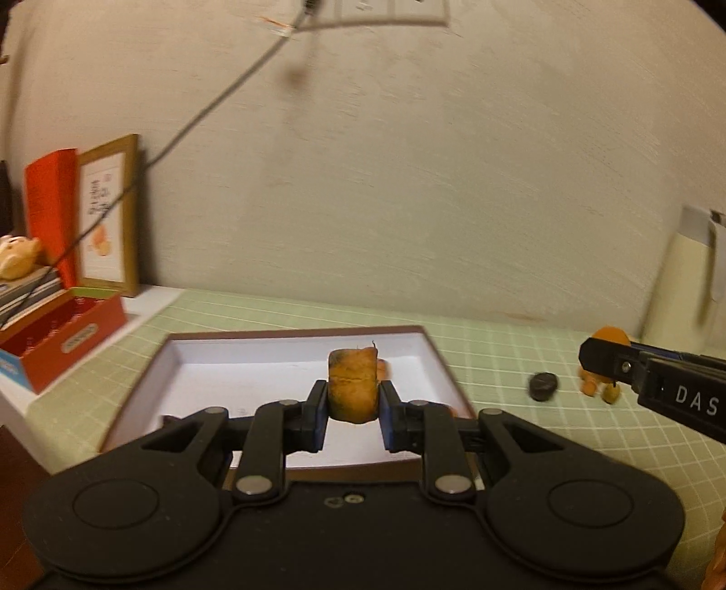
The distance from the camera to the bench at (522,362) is 42 centimetres.
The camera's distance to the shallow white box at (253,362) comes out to 41 centimetres.
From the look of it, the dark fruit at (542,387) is 33 centimetres from the camera.
